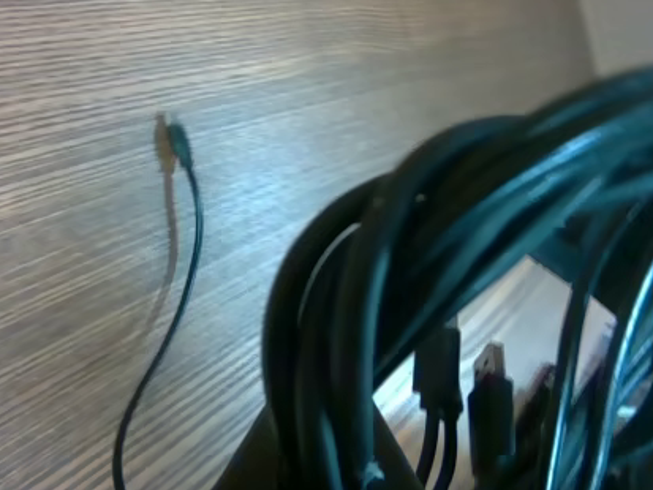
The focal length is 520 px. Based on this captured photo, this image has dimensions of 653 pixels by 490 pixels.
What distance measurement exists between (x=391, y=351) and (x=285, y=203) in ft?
0.732

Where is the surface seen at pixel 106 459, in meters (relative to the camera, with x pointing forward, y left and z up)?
(0.217, 0.093, -0.090)

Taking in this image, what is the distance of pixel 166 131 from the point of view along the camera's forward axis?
0.248 metres

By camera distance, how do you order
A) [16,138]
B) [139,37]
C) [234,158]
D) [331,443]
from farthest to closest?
[234,158], [139,37], [16,138], [331,443]

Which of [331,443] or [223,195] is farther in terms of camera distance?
[223,195]

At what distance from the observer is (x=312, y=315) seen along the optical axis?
0.263ft

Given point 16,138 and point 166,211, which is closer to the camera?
point 16,138

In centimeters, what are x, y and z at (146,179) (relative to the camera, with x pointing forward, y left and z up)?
(23.9, 8.4, 3.1)

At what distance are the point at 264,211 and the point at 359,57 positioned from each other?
0.476 feet

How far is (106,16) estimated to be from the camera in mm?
231

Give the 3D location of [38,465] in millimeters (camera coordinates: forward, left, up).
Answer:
(198, 112, -86)

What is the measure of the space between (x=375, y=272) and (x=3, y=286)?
0.576 ft

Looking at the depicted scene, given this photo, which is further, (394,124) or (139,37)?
(394,124)

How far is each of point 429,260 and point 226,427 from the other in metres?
0.212

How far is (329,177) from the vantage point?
327mm

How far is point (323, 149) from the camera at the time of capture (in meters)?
0.324

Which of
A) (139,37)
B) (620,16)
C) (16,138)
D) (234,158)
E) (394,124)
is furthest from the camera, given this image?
(620,16)

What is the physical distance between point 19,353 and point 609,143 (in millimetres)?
208

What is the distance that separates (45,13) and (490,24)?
42.8 cm

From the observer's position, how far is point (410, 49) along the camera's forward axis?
404 mm

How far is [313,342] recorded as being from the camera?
0.078 metres

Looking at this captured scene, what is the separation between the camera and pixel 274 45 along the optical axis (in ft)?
0.994

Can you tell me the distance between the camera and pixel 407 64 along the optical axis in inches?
15.68
